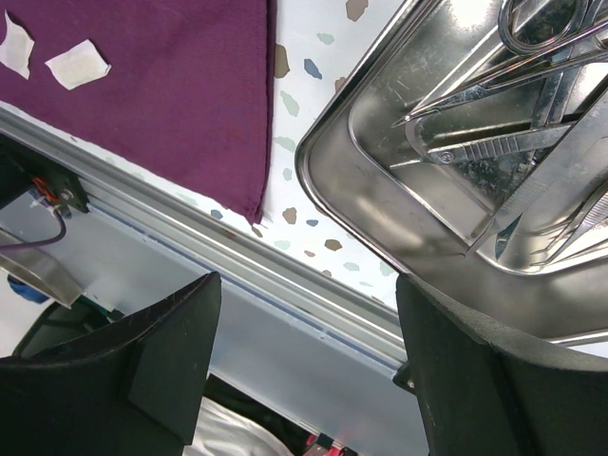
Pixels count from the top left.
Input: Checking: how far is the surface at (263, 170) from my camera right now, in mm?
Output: 256 millimetres
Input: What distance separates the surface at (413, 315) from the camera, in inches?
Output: 4.8 inches
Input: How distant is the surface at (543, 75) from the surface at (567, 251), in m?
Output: 0.094 metres
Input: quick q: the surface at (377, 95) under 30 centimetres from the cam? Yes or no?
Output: yes
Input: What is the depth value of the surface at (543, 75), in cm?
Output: 13.8 centimetres
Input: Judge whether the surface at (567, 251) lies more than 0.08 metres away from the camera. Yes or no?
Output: yes
